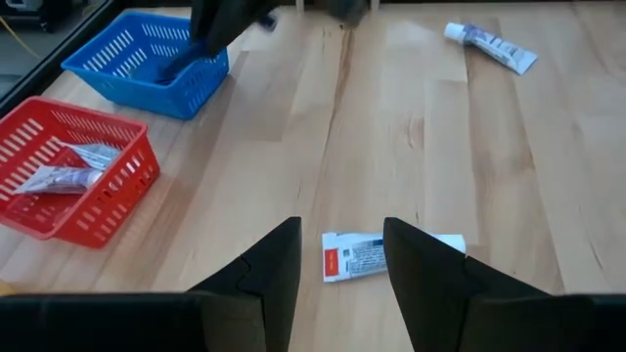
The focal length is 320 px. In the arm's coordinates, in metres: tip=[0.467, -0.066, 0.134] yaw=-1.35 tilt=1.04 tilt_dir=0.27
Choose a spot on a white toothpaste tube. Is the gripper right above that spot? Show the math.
White toothpaste tube: at (512, 55)
Going straight down, the gripper lands at: (348, 333)
Gap right in the picture ≈ 0.198 m
Gap up in the picture ≈ 0.268 m
Picture right, in the arm's axes = (cos(yaw), sin(yaw)) = (cos(-1.35), sin(-1.35)) = (0.219, -0.976)
Picture up, in the arm's axes = (-sin(yaw), cos(yaw)) = (0.976, 0.219)
Move = gap right * picture right + gap up * picture up = 0.198 * (0.219, -0.976) + 0.268 * (0.976, 0.219) = (0.305, -0.135) m
Target = tip + move = (0.467, -0.066) + (0.305, -0.135) = (0.772, -0.201) m
Distance to move = sqrt(0.305^2 + (-0.135)^2) = 0.334 m
Lined up (within 0.02 m)? 0.334 >= 0.02, so no
